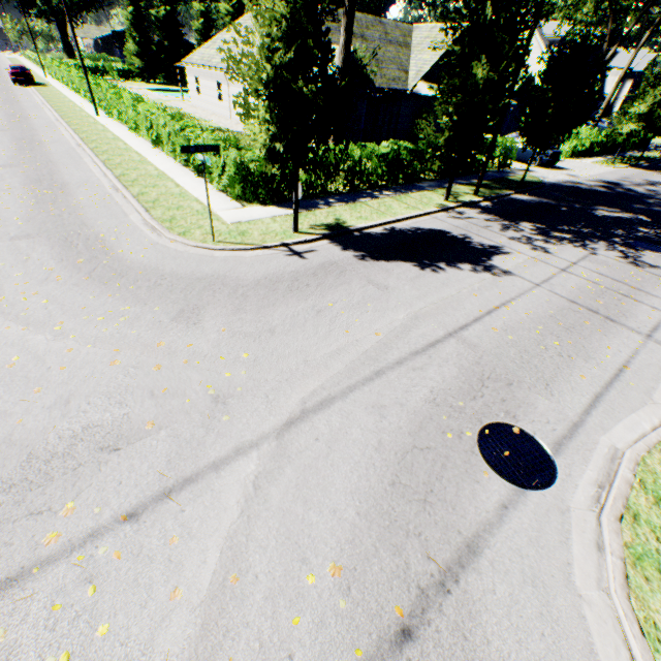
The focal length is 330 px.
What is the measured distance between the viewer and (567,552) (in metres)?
4.00

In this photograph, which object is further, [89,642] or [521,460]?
[521,460]

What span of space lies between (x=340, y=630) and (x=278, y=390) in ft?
10.4

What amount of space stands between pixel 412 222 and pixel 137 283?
31.4 feet

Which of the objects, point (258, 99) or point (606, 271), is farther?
point (606, 271)

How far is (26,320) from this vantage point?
6.37 m

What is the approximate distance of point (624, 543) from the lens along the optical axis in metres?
4.05

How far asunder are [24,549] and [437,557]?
4549 millimetres

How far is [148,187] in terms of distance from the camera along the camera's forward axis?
1277 cm

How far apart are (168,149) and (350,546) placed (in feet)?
62.5

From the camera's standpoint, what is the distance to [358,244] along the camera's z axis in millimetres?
10617

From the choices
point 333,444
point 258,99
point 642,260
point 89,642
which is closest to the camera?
point 89,642

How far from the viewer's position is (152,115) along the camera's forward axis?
1691 centimetres

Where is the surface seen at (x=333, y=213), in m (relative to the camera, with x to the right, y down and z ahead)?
(0.10, -4.37, 12.33)

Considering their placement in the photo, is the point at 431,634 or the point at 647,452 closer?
the point at 431,634

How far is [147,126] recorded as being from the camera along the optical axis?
1791 cm

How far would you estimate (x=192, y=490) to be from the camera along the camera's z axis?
418cm

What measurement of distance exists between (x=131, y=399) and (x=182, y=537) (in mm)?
2381

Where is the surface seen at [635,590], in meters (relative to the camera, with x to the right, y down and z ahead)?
(3.40, 2.89, 3.68)

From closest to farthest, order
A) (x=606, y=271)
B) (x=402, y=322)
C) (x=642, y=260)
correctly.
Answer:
(x=402, y=322), (x=606, y=271), (x=642, y=260)

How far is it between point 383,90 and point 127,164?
62.1ft

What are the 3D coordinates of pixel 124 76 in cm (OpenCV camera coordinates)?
(-3092, -3805, 4959)

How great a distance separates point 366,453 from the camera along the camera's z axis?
4789mm
